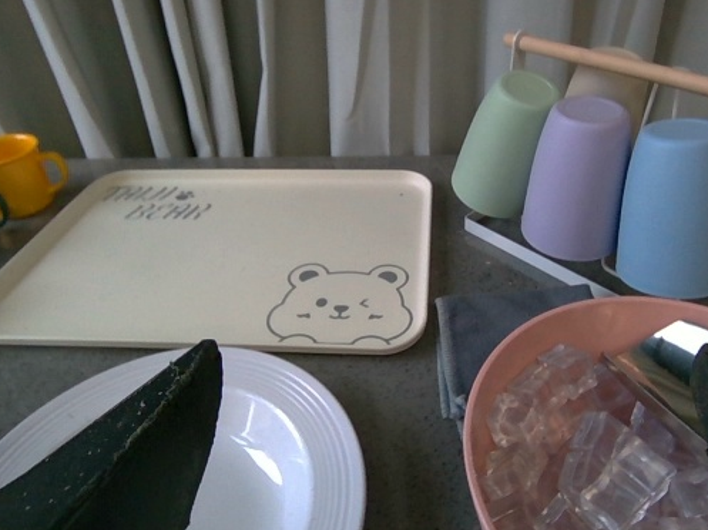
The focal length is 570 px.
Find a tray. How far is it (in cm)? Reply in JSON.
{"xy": [161, 260], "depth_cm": 52.4}
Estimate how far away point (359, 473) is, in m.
0.303
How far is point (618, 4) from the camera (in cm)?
56.4
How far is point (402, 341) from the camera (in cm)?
42.0
